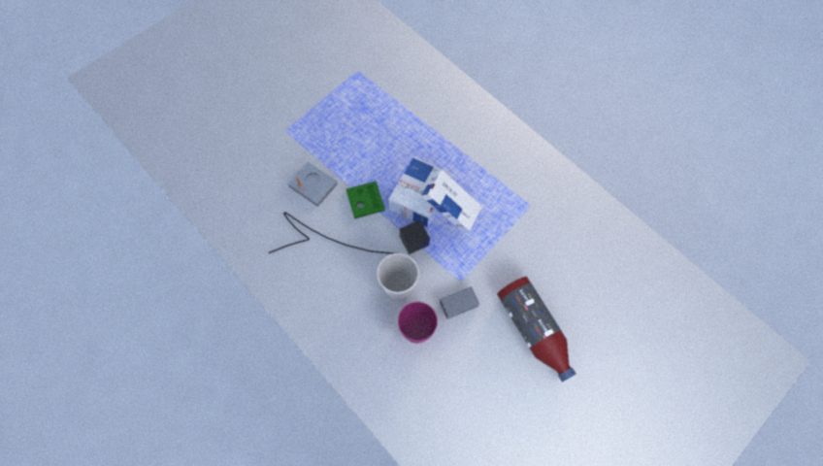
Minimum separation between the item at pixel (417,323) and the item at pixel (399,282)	1.9 cm
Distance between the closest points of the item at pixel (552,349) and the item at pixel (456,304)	3.7 cm
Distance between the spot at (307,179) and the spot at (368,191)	13.2 cm
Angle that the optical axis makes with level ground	67°
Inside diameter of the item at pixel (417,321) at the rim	6.8 cm
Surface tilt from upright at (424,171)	90°
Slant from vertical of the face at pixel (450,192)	53°
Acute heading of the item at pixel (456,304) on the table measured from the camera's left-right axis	22°
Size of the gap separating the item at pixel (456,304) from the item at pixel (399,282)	5.4 cm
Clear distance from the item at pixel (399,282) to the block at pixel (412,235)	3.3 cm
